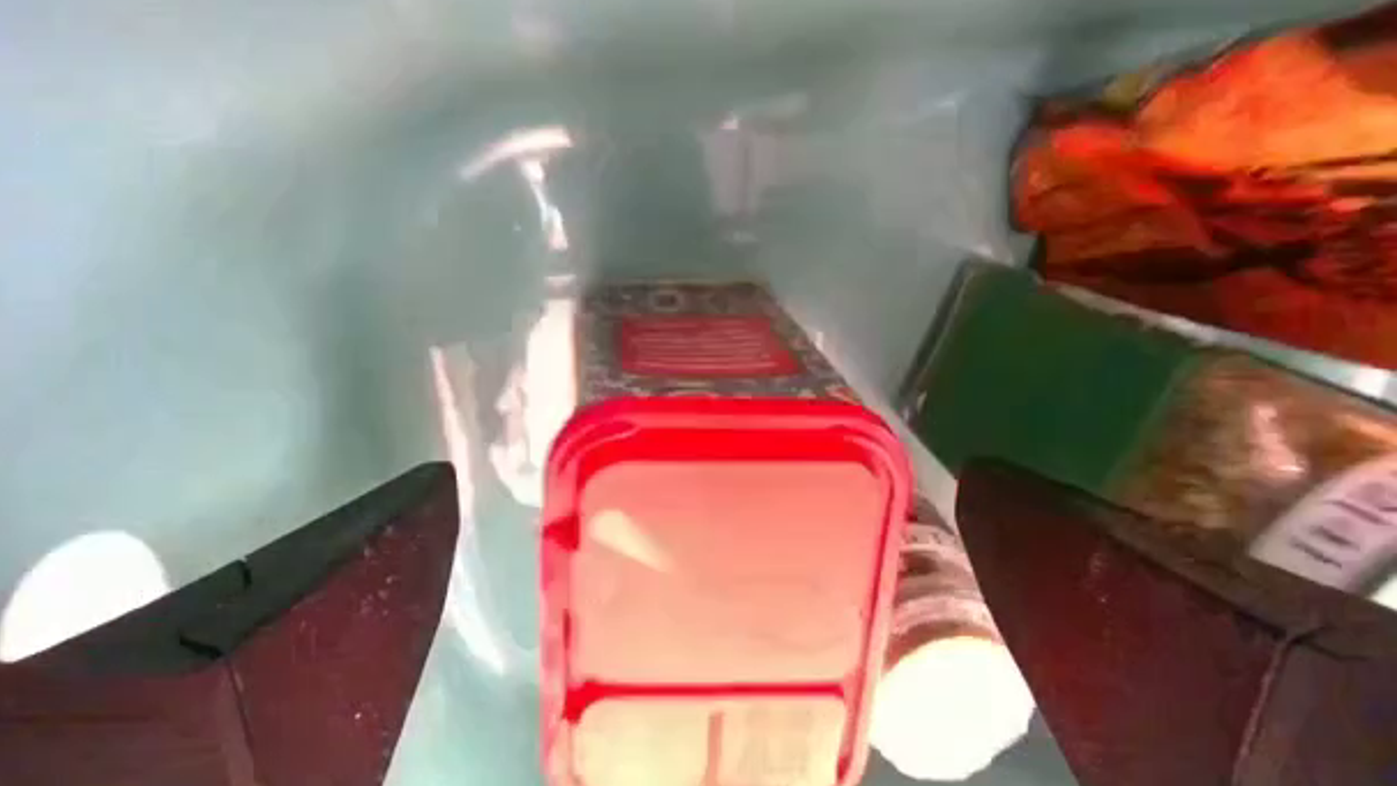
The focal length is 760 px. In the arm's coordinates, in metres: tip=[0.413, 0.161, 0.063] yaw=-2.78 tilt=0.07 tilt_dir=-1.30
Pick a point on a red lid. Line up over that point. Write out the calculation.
Red lid: at (715, 575)
Going straight down, the gripper lands at: (728, 502)
Offset right in the image ≈ -0.003 m
Offset up in the image ≈ -0.002 m
Image right, in the arm's axes = (cos(yaw), sin(yaw)) = (cos(-2.78), sin(-2.78)) = (-0.935, -0.354)
Image up, in the arm's axes = (-sin(yaw), cos(yaw)) = (0.354, -0.935)
Move = offset right × image right + offset up × image up = -0.003 × (-0.935, -0.354) + (-0.002) × (0.354, -0.935) = (0.002, 0.003) m
New position = tip + move = (0.413, 0.161) + (0.002, 0.003) = (0.415, 0.164) m
Distance to move = √(0.002² + 0.003²) = 0.004 m
Lined up already (within 0.02 m)? 0.004 < 0.02, so yes
